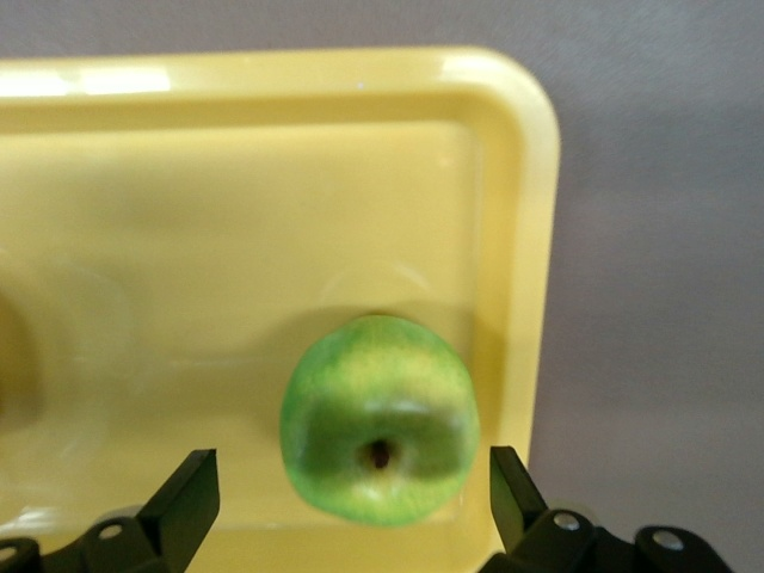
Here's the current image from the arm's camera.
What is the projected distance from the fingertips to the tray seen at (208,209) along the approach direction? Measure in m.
Estimated 0.047 metres.
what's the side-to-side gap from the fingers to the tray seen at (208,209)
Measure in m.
It comes to 0.065 metres to the left.
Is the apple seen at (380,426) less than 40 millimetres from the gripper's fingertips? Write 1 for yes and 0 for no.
1
